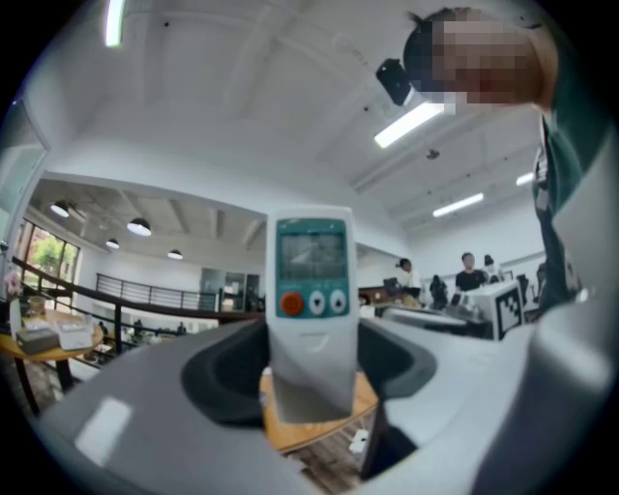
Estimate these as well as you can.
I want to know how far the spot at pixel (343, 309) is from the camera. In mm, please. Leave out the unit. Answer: 87
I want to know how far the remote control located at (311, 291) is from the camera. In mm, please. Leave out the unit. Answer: 89
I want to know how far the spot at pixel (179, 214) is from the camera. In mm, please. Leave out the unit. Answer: 3632
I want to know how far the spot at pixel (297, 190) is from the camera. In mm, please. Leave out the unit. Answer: 2063
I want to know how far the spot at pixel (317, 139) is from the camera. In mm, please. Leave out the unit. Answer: 2151
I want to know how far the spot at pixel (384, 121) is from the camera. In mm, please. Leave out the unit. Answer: 1698
